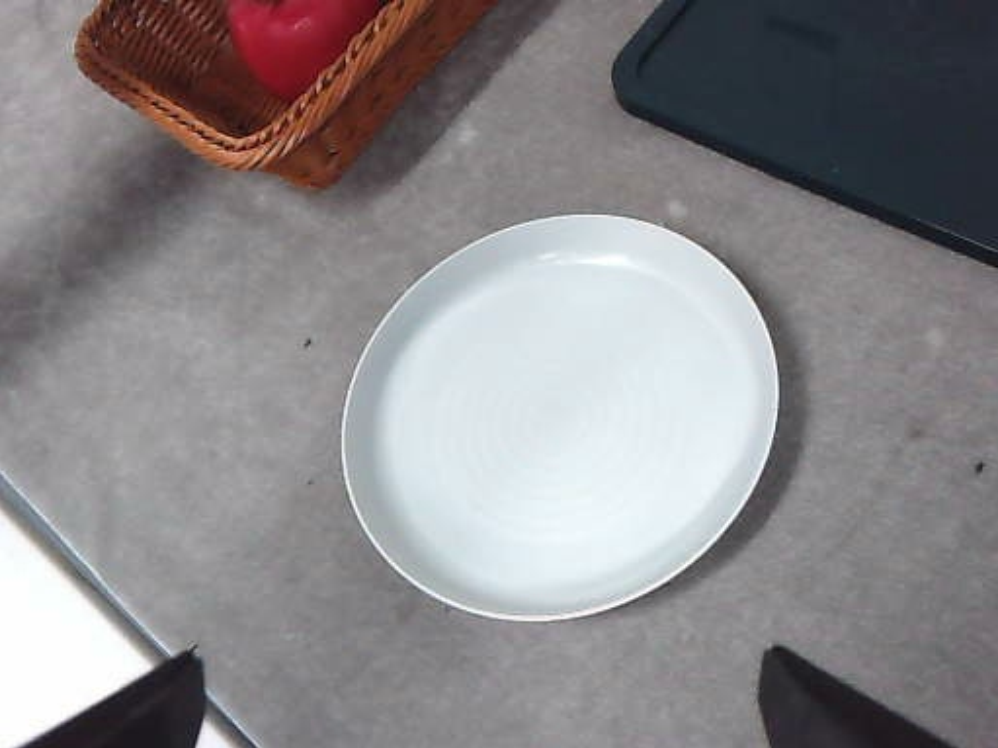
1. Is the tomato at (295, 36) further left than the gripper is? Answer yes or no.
Yes
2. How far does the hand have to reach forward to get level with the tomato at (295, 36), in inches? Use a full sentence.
The forward offset of the tomato at (295, 36) from the gripper's fingertips along the tool axis is 15.3 in.
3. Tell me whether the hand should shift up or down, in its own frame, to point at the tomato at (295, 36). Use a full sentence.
For pointing at the tomato at (295, 36), the required vertical shift in the gripper frame is up.
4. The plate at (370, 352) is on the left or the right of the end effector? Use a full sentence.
To bring the tool in line with the plate at (370, 352), nudge it left.
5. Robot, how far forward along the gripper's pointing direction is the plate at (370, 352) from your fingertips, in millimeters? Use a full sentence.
The forward offset of the plate at (370, 352) from the gripper's fingertips along the tool axis is 293 mm.
